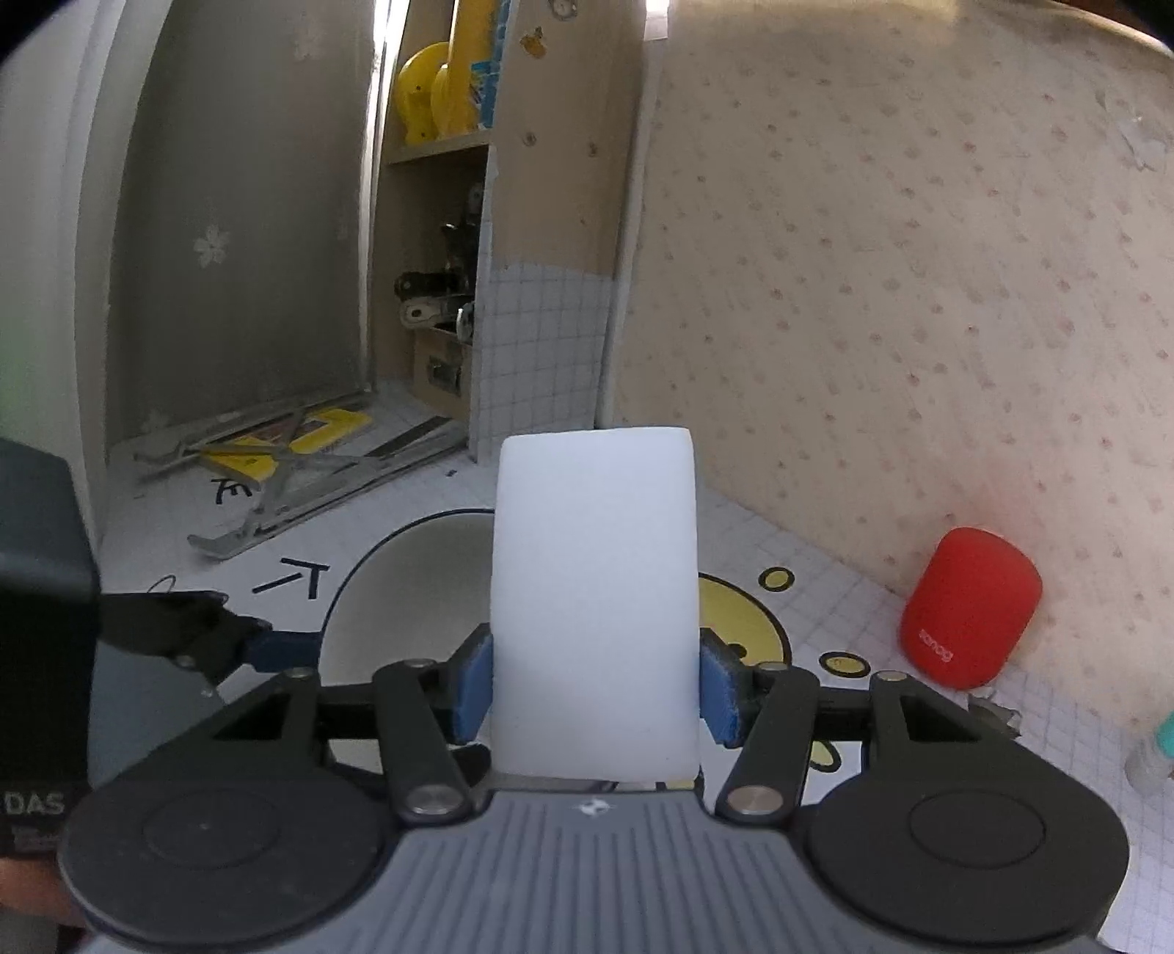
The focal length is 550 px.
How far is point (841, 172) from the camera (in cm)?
28.1
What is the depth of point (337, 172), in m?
0.42
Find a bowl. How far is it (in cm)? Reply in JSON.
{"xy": [411, 588], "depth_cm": 18.0}
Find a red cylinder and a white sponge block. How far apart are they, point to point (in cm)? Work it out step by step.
Red cylinder: at (968, 610), depth ≈ 24.8 cm
White sponge block: at (594, 610), depth ≈ 13.0 cm
Gap in the image plane ≈ 21.0 cm
Depth gap = 24.8 − 13.0 = 11.8 cm
Straight-line distance = √(gap in the image plane² + depth gap²) = √(21.0² + 11.8²) = 24.1 cm
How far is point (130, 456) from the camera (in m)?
0.38
